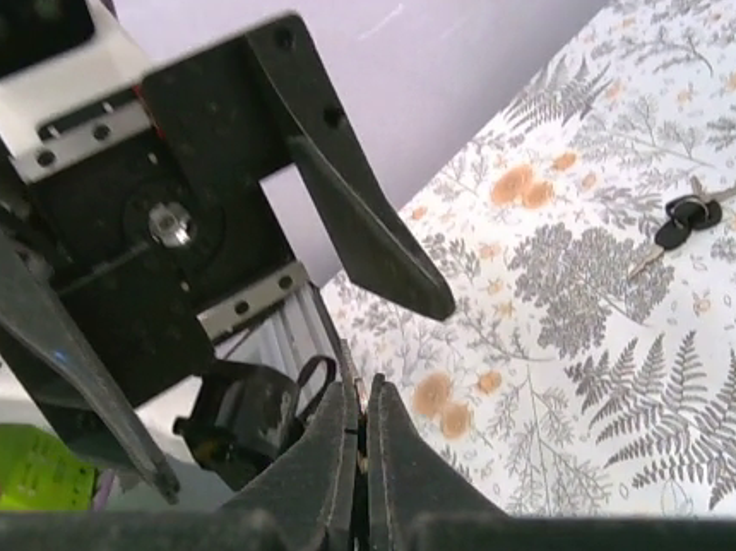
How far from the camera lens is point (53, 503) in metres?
0.816

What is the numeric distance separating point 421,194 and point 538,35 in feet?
0.716

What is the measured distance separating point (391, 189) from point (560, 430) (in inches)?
16.38

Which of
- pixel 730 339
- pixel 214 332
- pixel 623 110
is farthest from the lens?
pixel 623 110

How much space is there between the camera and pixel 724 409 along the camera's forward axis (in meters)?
0.372

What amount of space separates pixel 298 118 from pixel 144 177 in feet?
0.200

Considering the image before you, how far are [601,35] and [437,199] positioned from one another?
0.229 meters

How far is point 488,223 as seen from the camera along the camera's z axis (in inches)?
24.67

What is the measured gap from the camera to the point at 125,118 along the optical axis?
0.232 metres

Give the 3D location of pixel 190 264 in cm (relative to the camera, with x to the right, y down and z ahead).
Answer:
(-6.6, -0.4, 25.3)

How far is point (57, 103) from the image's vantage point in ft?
0.751

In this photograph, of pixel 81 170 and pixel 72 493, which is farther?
pixel 72 493

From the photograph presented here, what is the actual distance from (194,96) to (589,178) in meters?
0.412

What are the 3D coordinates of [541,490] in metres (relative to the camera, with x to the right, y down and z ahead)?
(0.111, 0.138, 0.422)

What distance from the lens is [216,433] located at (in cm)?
46.2

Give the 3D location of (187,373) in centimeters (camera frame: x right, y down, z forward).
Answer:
(-6.6, 3.6, 24.3)

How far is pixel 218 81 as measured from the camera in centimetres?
23.7

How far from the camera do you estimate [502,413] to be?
482 millimetres

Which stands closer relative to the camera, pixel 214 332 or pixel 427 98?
pixel 214 332

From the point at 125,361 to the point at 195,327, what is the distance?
27 mm

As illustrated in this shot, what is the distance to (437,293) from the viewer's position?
0.647 feet

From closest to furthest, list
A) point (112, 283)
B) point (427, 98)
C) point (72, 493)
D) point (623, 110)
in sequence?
1. point (112, 283)
2. point (623, 110)
3. point (427, 98)
4. point (72, 493)

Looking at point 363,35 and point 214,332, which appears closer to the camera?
point 214,332
